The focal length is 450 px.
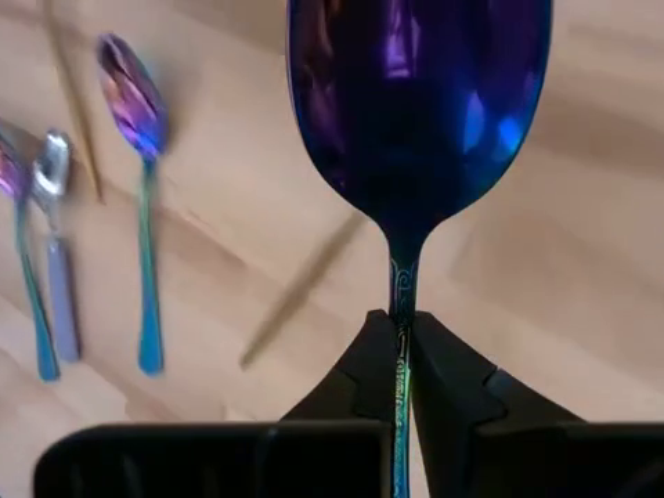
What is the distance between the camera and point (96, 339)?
33.3 centimetres

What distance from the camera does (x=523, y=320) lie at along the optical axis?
0.19 meters

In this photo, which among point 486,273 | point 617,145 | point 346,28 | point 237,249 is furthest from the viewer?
point 237,249

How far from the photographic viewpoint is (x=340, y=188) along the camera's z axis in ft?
0.31

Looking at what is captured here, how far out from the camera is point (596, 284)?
0.583 ft

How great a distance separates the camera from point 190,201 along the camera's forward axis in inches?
10.84

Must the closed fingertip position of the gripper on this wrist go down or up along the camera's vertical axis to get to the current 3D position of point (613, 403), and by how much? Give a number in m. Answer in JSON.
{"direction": "down", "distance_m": 0.046}

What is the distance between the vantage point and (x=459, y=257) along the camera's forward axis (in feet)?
0.67

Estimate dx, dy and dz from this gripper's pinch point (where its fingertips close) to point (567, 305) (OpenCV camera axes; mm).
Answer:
(82, 5, 76)

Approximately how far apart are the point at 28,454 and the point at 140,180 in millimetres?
278

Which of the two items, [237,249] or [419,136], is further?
[237,249]

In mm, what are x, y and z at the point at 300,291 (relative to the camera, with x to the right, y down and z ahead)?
(-16, 23, 246)

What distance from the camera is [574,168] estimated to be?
0.18 meters

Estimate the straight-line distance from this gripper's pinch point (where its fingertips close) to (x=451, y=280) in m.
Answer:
0.10

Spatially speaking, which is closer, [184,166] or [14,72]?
[184,166]

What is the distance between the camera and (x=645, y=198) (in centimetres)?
16.6

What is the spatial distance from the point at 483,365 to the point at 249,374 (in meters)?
0.22

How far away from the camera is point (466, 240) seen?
0.20 metres

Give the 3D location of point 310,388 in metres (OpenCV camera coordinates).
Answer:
(-0.011, 0.077, 0.252)

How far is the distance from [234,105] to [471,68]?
0.631 feet

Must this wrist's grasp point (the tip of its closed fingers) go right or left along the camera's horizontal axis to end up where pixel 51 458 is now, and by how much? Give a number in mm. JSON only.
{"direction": "left", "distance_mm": 41}

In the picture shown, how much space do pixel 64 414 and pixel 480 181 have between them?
0.39m

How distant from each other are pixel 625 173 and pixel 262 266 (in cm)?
18.2

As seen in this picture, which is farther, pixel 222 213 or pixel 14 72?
pixel 14 72

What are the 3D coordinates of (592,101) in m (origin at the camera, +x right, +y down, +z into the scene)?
(0.103, -0.058, 0.170)

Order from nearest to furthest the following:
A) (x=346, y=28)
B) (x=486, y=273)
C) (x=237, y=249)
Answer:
(x=346, y=28) < (x=486, y=273) < (x=237, y=249)

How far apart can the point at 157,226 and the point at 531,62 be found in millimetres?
255
